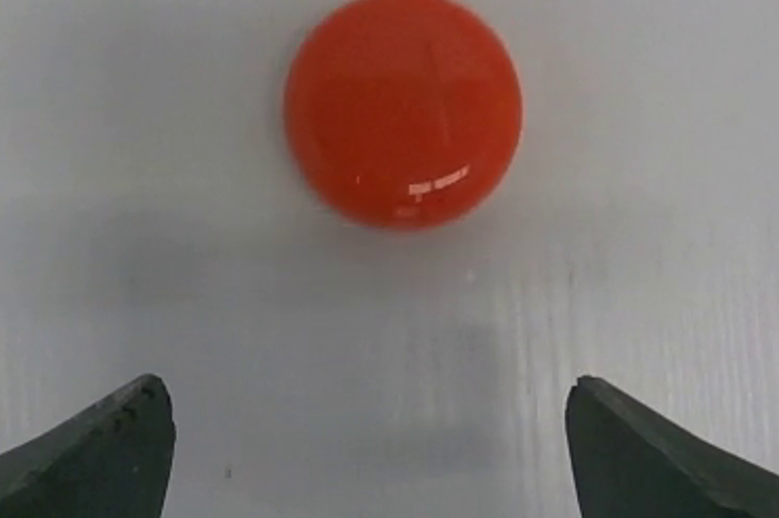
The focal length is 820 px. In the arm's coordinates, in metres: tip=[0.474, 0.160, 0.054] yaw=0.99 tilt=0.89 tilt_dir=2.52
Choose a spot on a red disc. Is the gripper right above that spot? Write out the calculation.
Red disc: at (402, 105)
Going straight down, the gripper lands at: (365, 378)
Gap right in the picture ≈ 0.007 m
Gap up in the picture ≈ 0.056 m
Picture right, in the arm's axes = (cos(yaw), sin(yaw)) = (cos(0.99), sin(0.99)) = (0.549, 0.836)
Picture up, in the arm's axes = (-sin(yaw), cos(yaw)) = (-0.836, 0.549)
Move = gap right × picture right + gap up × picture up = 0.007 × (0.549, 0.836) + 0.056 × (-0.836, 0.549) = (-0.043, 0.037) m
Target = tip + move = (0.474, 0.160) + (-0.043, 0.037) = (0.431, 0.197) m
Distance to move = √((-0.043)² + 0.037²) = 0.057 m
Lined up (within 0.02 m)? 0.057 ≥ 0.02, so no
